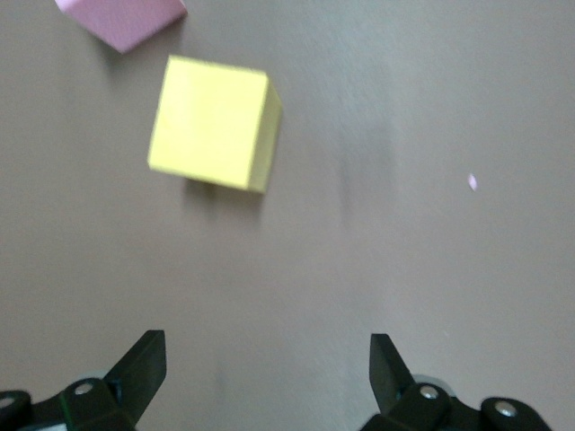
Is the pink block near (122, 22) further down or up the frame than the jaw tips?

The pink block near (122, 22) is further up in the frame.

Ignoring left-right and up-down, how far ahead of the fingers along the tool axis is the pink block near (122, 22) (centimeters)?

Roughly 8.4 cm.

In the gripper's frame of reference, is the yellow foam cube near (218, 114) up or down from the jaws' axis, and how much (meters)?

Move the gripper 0.118 m up.

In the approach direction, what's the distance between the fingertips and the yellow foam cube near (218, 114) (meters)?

0.040 m from the fingertips.

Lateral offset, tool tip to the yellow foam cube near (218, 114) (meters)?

About 0.030 m to the left, I think.

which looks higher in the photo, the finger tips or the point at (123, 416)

In the photo, the finger tips appear higher than the point at (123, 416).

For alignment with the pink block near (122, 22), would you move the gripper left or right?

Should be left.

